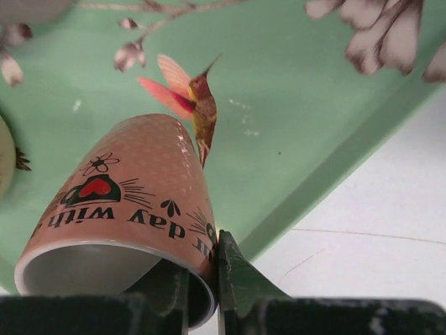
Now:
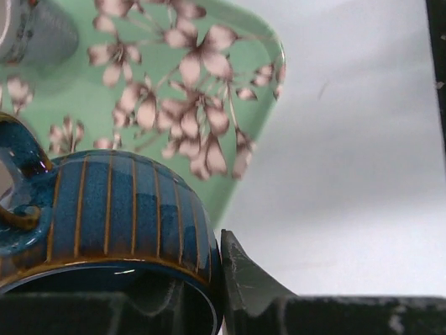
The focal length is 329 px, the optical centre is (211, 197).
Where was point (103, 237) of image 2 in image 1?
moved
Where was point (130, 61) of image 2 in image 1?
out of view
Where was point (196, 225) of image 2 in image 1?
moved
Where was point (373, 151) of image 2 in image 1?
out of view
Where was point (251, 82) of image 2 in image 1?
out of view
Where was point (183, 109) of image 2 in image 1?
out of view
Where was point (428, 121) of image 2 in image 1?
out of view
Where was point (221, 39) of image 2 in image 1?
out of view
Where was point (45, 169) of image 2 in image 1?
moved
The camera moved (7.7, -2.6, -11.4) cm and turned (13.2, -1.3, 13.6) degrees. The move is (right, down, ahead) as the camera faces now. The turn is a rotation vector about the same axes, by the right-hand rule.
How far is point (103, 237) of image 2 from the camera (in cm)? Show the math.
Same point in image 1: it moved, so can't triangulate
Depth by eye ≈ 8.6 cm
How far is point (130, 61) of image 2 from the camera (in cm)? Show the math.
Same point in image 1: out of view, so can't triangulate
Depth by eye ≈ 28.3 cm
